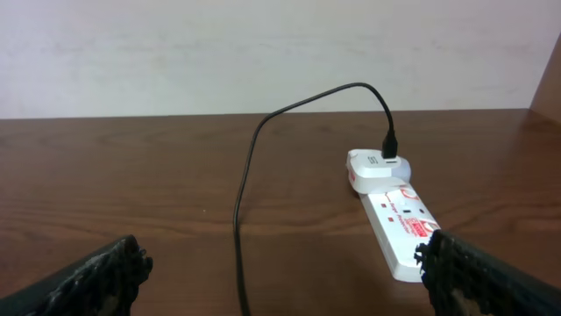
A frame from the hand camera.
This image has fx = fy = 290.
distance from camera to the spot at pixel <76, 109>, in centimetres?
approx. 60.5 cm
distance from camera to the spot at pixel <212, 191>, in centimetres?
approx. 39.0 cm
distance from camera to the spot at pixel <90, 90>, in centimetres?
approx. 58.5 cm
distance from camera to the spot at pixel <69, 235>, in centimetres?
approx. 32.9 cm
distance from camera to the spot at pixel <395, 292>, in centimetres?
approx. 25.5 cm
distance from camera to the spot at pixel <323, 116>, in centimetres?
approx. 59.4 cm
